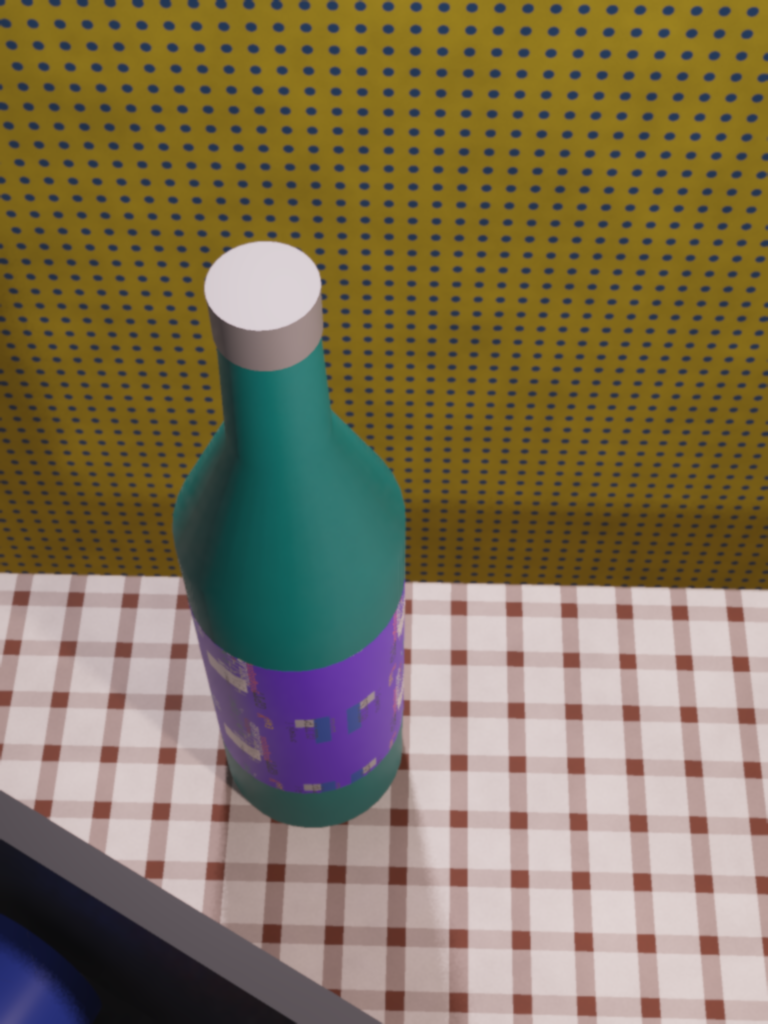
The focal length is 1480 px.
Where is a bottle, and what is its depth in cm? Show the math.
Pixel: (293, 558)
Edges: (173, 533), (404, 536)
Apparent size = sqrt((404 - 173)^2 + (536 - 533)^2) = 231 px
Actual size ≈ 7.4 cm
Distance = focal length * actual size / apparent size = 1480 * 7.4 / 231 = 47.4 cm
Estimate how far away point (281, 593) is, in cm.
45.5
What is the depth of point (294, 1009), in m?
0.414
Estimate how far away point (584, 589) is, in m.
0.678
